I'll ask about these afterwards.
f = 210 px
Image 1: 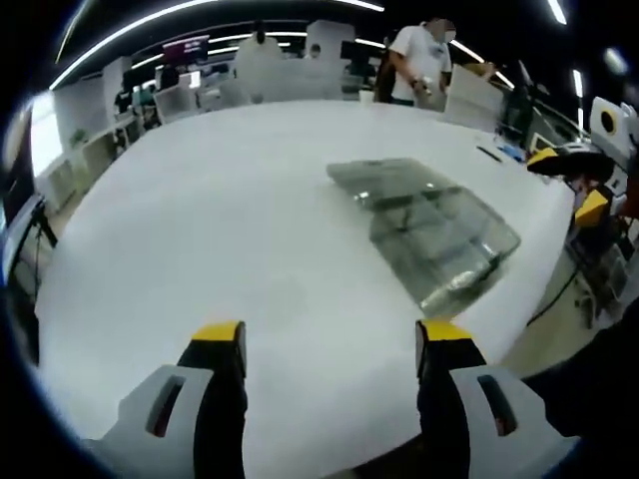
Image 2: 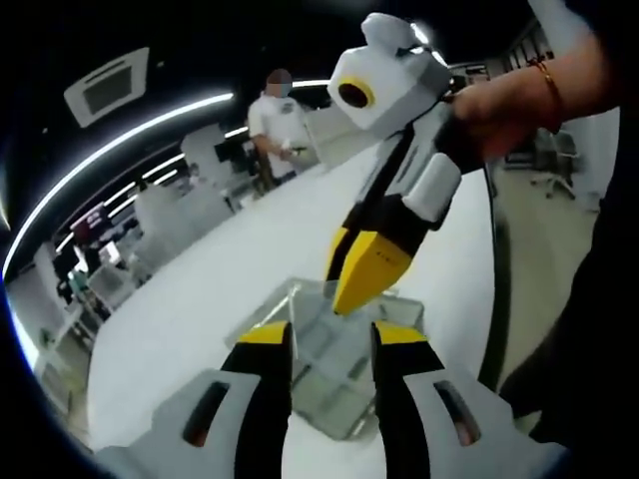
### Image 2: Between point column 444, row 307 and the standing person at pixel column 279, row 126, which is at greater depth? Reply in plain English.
Measured from the camera, the farther of point column 444, row 307 and the standing person at pixel column 279, row 126 is the standing person at pixel column 279, row 126.

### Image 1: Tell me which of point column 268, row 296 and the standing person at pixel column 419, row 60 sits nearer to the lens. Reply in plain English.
The nearer to the camera, of point column 268, row 296 and the standing person at pixel column 419, row 60, is point column 268, row 296.

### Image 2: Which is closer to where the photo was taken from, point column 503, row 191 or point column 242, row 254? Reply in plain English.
Checking point column 503, row 191 against point column 242, row 254, the one with less depth is point column 242, row 254.

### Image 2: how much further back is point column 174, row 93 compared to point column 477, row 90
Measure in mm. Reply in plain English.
Subtracting the depth of point column 477, row 90 from that of point column 174, row 93 gives 2167 mm.

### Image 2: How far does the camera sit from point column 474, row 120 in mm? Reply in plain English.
Seen from the camera, point column 474, row 120 lies at a depth of 104 mm.

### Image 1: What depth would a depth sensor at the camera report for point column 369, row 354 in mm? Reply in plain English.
Measured from the camera, point column 369, row 354 is 142 mm away.

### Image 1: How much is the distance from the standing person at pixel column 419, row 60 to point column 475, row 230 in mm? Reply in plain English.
The segment joining the standing person at pixel column 419, row 60 and point column 475, row 230 has a length of 1556 mm.

